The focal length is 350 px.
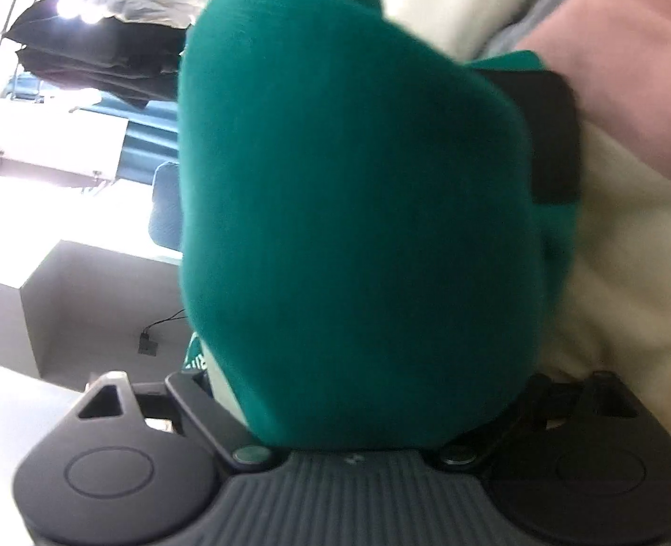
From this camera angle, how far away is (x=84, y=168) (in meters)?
1.698

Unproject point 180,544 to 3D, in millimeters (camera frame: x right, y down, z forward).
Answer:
(-23, 38, 35)

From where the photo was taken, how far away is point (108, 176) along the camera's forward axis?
70.14 inches

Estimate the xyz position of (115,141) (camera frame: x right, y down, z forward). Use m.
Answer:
(-1.333, -0.786, 1.703)

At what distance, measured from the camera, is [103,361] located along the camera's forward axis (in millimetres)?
1300

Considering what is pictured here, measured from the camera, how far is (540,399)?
7.0 centimetres

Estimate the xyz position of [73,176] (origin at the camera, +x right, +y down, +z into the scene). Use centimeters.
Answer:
(-163.6, -59.6, 167.0)

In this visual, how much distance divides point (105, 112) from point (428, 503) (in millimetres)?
2297

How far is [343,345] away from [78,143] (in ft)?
7.746

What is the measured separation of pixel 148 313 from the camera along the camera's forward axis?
144.6 centimetres

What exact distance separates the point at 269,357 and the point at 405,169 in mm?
37

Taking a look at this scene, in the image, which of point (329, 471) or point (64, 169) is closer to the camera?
point (329, 471)

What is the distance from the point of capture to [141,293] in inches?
54.75

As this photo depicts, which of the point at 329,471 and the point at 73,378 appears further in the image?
the point at 73,378

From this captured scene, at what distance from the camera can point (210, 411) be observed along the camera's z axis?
0.071 meters

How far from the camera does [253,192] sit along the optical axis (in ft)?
0.169

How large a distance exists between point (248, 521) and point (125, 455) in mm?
28

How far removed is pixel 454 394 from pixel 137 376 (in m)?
1.622

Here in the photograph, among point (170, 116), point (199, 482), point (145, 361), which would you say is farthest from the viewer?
point (170, 116)

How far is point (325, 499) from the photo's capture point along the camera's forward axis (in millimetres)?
46

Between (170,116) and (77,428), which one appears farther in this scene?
(170,116)

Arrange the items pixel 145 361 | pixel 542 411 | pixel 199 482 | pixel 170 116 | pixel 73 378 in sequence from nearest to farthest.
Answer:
pixel 199 482 < pixel 542 411 < pixel 73 378 < pixel 145 361 < pixel 170 116

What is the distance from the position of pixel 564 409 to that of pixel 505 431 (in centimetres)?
2.2
